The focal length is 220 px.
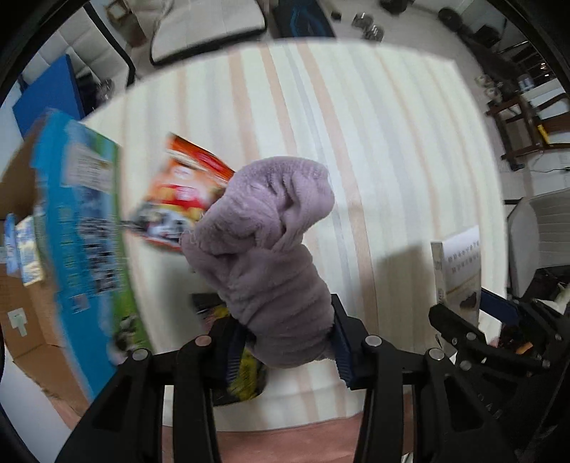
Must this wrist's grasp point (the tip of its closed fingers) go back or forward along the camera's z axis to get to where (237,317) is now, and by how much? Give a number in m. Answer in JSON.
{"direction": "back", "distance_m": 0.040}

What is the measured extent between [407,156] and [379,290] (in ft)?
0.44

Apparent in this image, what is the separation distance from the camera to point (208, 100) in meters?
0.17

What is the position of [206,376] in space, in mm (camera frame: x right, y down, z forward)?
(-28, 46, 61)

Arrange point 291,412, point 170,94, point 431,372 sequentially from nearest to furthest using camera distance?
point 431,372 → point 170,94 → point 291,412

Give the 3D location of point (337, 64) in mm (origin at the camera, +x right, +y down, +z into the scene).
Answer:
(54, -189, 172)

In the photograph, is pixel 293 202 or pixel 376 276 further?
pixel 376 276

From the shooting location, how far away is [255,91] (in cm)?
17.1

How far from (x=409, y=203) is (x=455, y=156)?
0.329 feet

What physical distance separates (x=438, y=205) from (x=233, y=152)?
20.6 centimetres

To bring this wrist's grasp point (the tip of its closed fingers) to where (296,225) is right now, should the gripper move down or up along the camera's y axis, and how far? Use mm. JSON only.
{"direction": "up", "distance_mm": 41}

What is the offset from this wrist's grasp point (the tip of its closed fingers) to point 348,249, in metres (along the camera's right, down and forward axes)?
(0.053, -0.028, 0.053)

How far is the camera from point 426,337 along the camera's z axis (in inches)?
7.68

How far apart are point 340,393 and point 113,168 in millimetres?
343

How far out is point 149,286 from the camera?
0.582 feet

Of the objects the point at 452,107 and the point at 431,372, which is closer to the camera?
the point at 431,372

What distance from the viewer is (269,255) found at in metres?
0.09

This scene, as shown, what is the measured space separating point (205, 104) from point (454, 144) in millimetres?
277

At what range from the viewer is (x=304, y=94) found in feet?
0.57

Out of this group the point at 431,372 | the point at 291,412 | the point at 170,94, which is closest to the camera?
the point at 431,372

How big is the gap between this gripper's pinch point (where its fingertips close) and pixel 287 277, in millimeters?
49

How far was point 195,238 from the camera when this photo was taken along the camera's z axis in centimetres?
8.6

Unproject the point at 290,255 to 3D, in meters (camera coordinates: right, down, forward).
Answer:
(0.001, 0.006, 0.086)

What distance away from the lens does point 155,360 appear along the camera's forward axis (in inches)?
2.59

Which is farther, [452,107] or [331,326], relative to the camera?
[452,107]

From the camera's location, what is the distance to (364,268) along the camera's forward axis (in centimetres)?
18.5

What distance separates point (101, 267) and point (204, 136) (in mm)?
151
